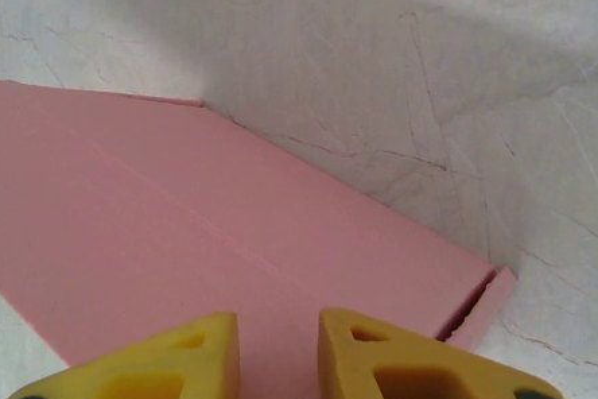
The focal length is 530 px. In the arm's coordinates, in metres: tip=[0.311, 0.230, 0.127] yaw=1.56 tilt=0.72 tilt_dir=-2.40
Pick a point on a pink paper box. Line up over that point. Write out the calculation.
Pink paper box: at (121, 216)
Going straight down, the gripper lands at: (376, 284)
Gap right in the picture ≈ -0.049 m
Gap up in the picture ≈ 0.018 m
Picture right, in the arm's axes = (cos(yaw), sin(yaw)) = (cos(1.56), sin(1.56)) = (0.011, 1.000)
Picture up, in the arm's axes = (-sin(yaw), cos(yaw)) = (-1.000, 0.011)
Move = gap right · picture right + gap up · picture up = -0.049 · (0.011, 1.000) + 0.018 · (-1.000, 0.011) = (-0.019, -0.049) m
Target = tip + move = (0.311, 0.230) + (-0.019, -0.049) = (0.292, 0.181) m
Distance to move = √((-0.019)² + (-0.049)²) = 0.053 m
Lined up already (within 0.02 m)? 0.053 ≥ 0.02, so no
